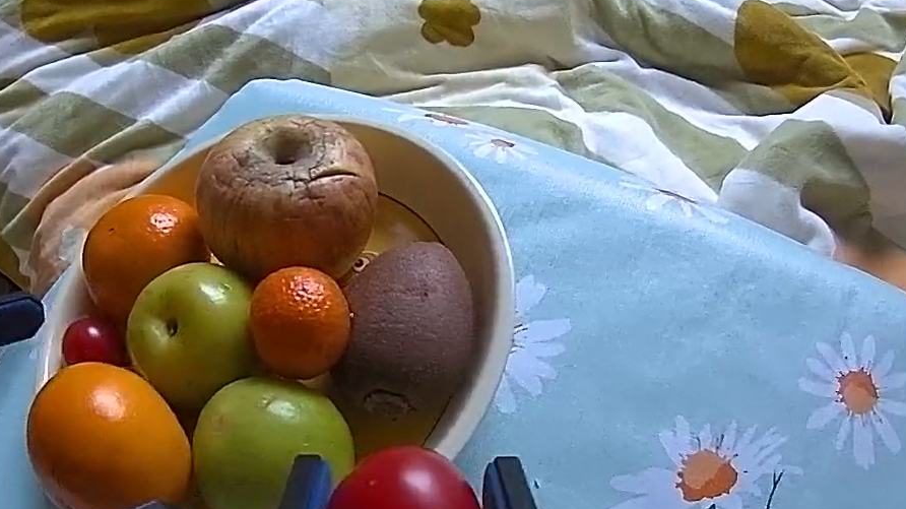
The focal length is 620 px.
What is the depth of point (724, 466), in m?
0.194
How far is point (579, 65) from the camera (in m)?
0.572
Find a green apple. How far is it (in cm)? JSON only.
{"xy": [250, 436], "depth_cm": 17.9}
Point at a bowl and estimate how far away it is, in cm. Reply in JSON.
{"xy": [431, 197], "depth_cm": 25.2}
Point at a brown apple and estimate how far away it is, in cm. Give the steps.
Pixel: (289, 188)
Edges: (195, 199), (377, 195)
Size in the image = sqrt((377 - 195)^2 + (199 - 195)^2) = 182 px
Real size: about 6.7 cm
Depth = focal length * real size / size in the image = 620 * 6.7 / 182 = 22.8 cm
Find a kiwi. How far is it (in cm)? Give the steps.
Pixel: (408, 354)
Edges: (393, 418), (423, 241)
Size in the image = sqrt((423 - 393)^2 + (418 - 241)^2) = 180 px
Real size: about 6.3 cm
Depth = focal length * real size / size in the image = 620 * 6.3 / 180 = 21.7 cm
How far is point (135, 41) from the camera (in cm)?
69.3
